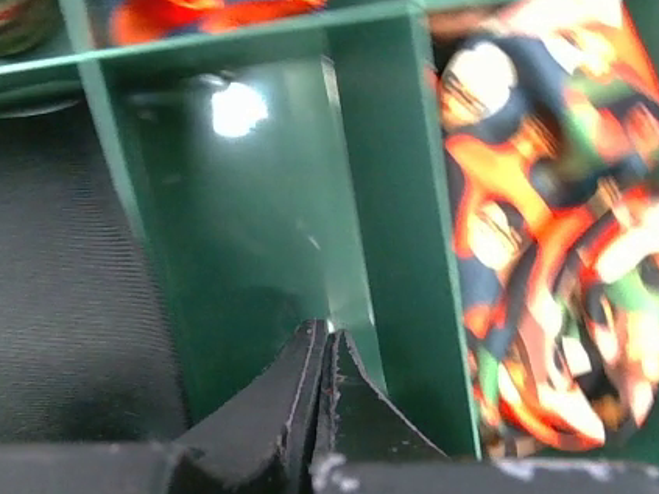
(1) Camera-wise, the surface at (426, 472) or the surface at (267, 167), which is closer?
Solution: surface at (426, 472)
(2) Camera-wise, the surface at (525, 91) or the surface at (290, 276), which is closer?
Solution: surface at (525, 91)
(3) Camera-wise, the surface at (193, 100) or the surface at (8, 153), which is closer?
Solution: surface at (8, 153)
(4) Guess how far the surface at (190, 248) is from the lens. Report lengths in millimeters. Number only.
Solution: 176
